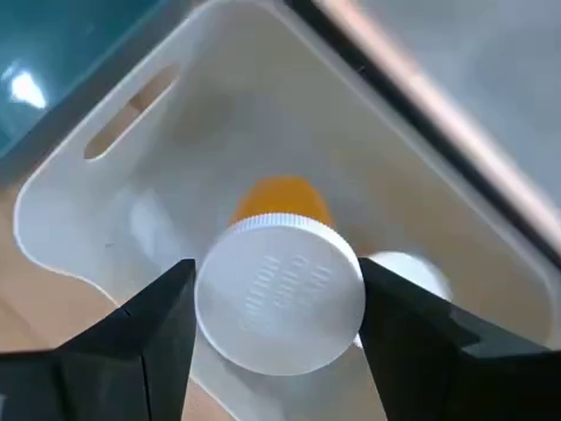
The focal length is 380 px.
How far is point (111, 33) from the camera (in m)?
0.215
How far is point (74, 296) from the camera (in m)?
0.218
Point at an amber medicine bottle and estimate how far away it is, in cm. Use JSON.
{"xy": [279, 292], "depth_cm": 8.9}
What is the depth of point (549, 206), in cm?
22.8
